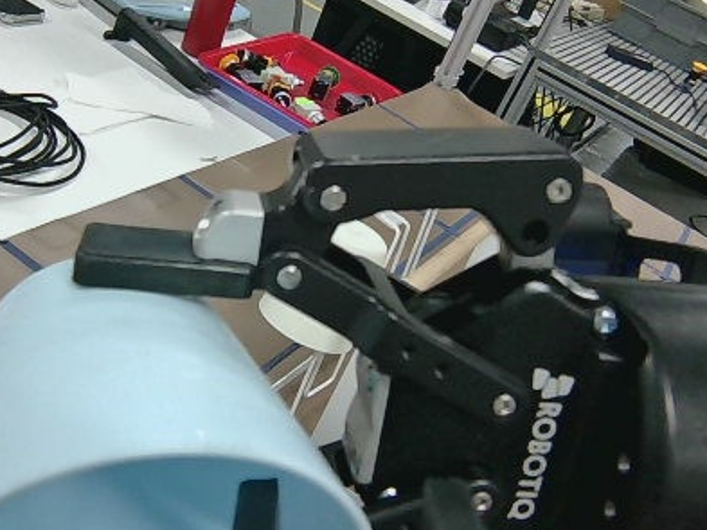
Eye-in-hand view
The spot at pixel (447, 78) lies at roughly 56.2 in from the camera.
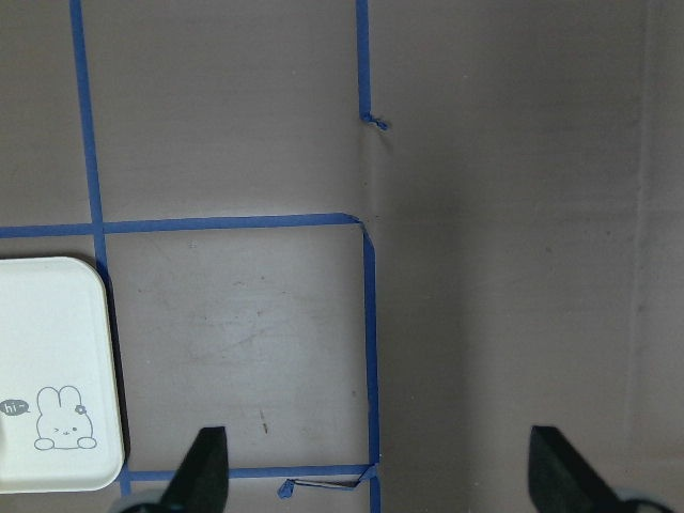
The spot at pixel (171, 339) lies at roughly 17.9 in from the camera.
